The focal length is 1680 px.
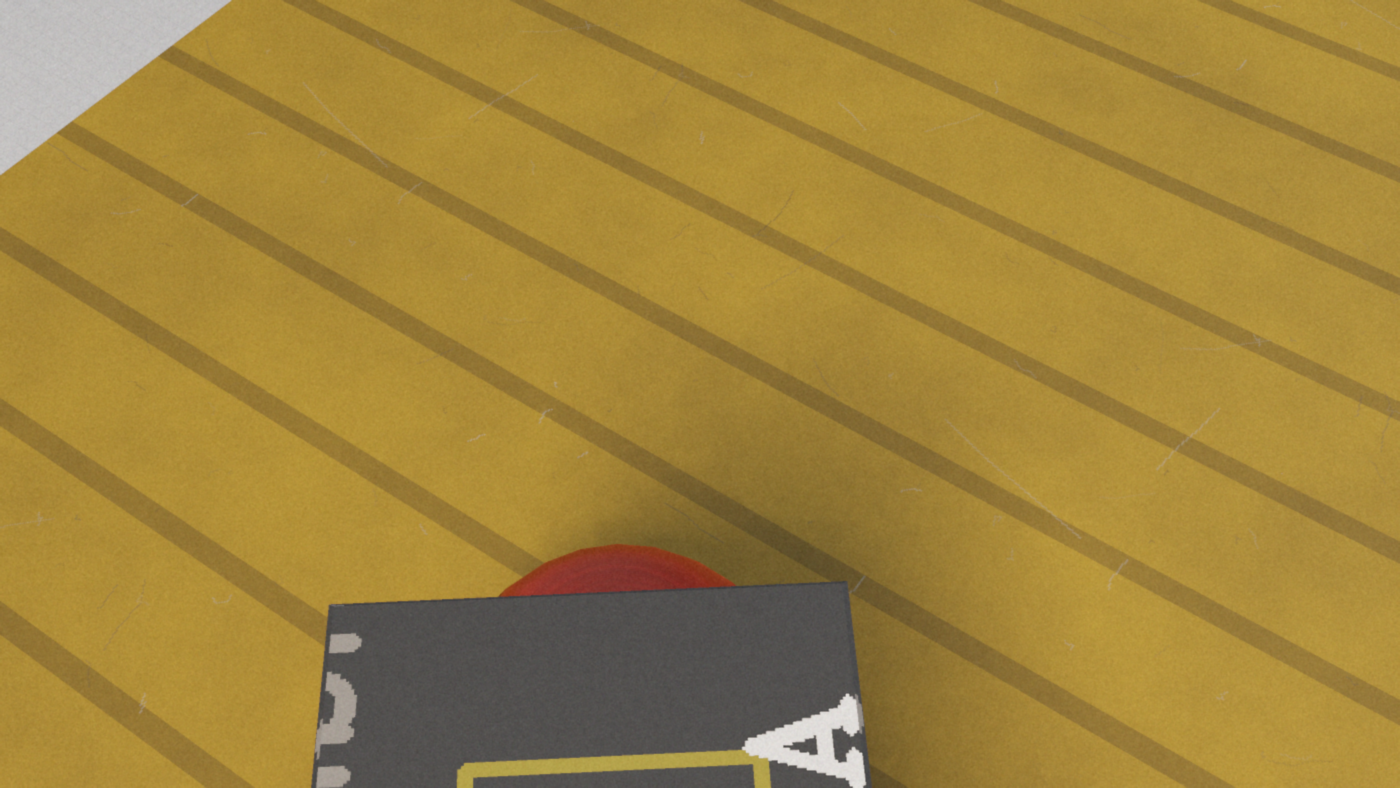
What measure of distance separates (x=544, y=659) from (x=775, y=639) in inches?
1.11

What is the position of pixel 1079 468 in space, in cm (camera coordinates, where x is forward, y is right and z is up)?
(42.0, 9.5, -1.9)

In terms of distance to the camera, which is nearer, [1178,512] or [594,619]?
[594,619]

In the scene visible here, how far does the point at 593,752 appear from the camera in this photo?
0.196 metres

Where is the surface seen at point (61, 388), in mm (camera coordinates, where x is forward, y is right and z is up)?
(437, -166, 1)

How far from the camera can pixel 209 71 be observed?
1.675 ft

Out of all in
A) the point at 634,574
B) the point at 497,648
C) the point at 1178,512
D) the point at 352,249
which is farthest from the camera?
the point at 352,249

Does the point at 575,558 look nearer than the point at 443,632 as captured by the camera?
No

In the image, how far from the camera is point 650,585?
0.326 meters

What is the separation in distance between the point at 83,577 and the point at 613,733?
0.808ft

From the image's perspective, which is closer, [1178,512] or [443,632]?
[443,632]

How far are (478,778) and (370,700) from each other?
0.017m

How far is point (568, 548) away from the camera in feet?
1.333

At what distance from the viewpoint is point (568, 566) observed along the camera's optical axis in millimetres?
333

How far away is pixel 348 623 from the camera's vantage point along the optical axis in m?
0.207

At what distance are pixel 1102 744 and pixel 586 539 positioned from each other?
0.424ft

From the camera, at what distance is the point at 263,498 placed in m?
0.416

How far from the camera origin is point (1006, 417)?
43.0 centimetres

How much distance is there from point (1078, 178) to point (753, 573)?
0.534 feet

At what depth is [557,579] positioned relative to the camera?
33.0 cm

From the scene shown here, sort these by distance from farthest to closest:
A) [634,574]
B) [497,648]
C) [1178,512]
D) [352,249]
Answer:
[352,249]
[1178,512]
[634,574]
[497,648]

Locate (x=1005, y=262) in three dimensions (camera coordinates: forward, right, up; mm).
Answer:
(462, 84, 36)

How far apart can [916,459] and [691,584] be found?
11.0 centimetres
